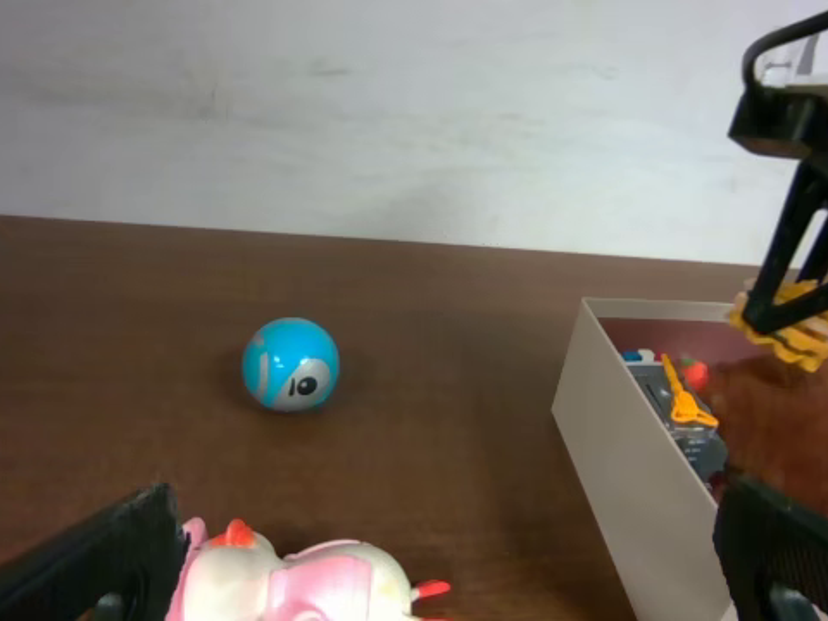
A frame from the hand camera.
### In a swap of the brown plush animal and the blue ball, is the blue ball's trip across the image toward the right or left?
right

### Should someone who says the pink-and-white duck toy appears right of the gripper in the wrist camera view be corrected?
yes

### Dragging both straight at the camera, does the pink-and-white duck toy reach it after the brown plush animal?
no

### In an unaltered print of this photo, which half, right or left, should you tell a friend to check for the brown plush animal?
right

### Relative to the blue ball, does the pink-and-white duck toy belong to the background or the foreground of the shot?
the foreground

